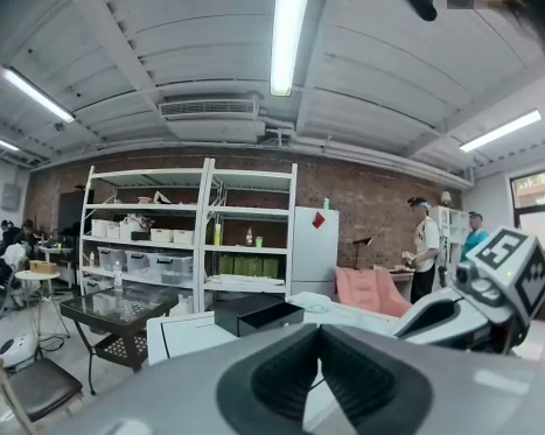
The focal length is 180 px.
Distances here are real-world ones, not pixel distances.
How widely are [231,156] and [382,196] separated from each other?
2.616 metres

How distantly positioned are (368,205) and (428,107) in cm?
175.9

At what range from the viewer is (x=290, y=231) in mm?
1944

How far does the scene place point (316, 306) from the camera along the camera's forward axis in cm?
70.1

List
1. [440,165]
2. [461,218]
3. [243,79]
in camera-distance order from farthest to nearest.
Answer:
[440,165], [461,218], [243,79]

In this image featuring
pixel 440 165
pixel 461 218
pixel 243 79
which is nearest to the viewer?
pixel 243 79

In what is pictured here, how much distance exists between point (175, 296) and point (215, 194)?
1.720m

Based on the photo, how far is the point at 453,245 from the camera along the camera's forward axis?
2.309m

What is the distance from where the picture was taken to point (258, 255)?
7.308 feet

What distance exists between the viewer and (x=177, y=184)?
106.97 inches

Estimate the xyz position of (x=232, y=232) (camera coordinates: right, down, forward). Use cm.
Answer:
(-58.3, 21.6, 261.8)

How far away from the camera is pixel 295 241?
198.9 cm

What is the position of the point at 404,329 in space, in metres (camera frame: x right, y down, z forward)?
(0.145, 0.128, 0.140)

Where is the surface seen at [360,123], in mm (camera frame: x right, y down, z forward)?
(1227, -1454, 2274)

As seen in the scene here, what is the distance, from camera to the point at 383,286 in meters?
1.582

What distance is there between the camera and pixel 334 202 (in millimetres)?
2706

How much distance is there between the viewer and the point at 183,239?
6.608 feet

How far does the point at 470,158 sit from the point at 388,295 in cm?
335.8

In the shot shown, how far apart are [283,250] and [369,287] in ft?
3.548

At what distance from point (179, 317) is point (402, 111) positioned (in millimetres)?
3016

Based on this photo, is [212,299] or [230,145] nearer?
[212,299]

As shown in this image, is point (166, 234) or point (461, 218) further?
point (461, 218)

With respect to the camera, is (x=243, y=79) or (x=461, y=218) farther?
(x=461, y=218)
